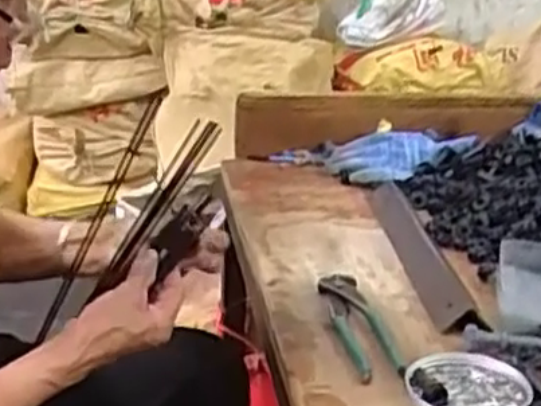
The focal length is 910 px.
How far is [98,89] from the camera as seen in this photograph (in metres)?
2.259

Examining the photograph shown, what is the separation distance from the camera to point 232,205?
104.8 centimetres

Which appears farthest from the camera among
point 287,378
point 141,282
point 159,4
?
point 159,4

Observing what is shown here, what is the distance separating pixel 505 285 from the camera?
0.853m

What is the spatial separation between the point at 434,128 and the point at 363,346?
1.509ft

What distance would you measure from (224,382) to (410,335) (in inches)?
8.15

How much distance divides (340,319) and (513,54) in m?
1.495

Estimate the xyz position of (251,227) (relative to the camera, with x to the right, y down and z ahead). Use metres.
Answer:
(-0.021, 0.027, 0.991)

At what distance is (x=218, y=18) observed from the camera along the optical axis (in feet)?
7.518

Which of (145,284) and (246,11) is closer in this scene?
(145,284)

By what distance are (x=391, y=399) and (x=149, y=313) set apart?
218mm

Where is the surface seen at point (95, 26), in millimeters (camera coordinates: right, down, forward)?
(-441, -446, 2273)

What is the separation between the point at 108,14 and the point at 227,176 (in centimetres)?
128.1

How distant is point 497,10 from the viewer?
8.437ft

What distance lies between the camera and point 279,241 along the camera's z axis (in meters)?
0.966

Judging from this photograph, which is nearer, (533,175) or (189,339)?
(189,339)

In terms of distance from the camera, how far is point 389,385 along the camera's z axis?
2.333ft

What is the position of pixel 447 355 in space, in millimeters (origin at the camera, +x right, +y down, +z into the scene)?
(141, 122, 746)

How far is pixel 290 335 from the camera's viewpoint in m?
0.779

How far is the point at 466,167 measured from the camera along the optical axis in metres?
1.083

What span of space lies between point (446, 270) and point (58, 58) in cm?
160.7

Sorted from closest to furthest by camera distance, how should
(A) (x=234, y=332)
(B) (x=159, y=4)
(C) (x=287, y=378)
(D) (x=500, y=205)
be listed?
(C) (x=287, y=378) < (D) (x=500, y=205) < (A) (x=234, y=332) < (B) (x=159, y=4)

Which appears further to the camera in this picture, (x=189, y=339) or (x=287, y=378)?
(x=189, y=339)
